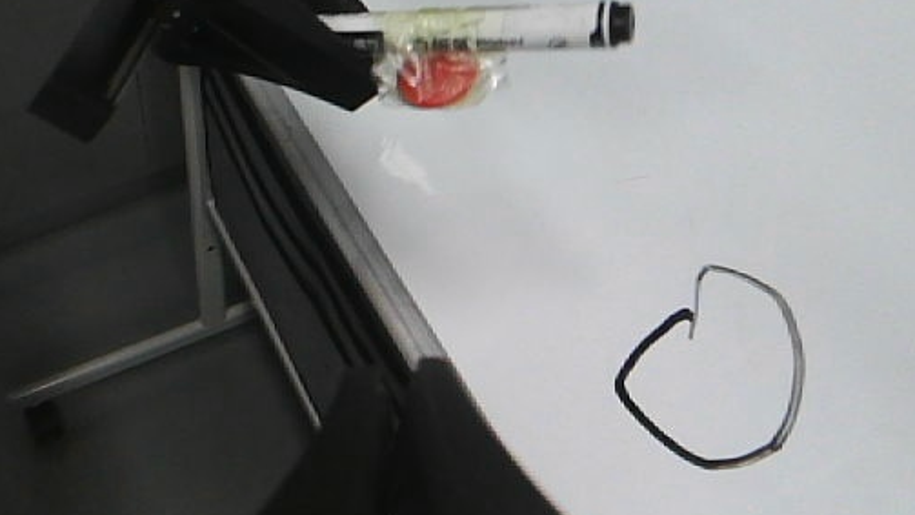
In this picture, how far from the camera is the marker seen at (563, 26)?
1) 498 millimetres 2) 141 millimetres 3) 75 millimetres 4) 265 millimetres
4
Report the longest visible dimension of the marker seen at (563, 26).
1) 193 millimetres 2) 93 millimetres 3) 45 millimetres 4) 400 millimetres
2
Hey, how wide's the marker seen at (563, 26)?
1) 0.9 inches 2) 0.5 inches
2
